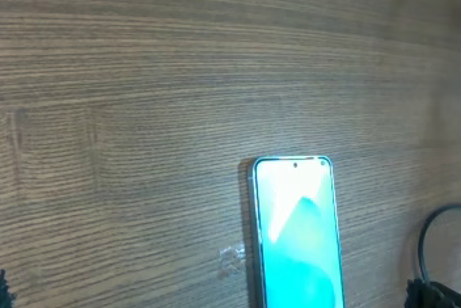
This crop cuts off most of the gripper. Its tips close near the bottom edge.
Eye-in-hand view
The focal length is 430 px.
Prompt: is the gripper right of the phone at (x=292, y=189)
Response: No.

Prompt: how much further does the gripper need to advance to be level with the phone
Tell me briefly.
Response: 166 millimetres more.

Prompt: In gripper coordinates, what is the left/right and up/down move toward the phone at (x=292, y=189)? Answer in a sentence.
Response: The gripper should go 49 millimetres right and 73 millimetres down.

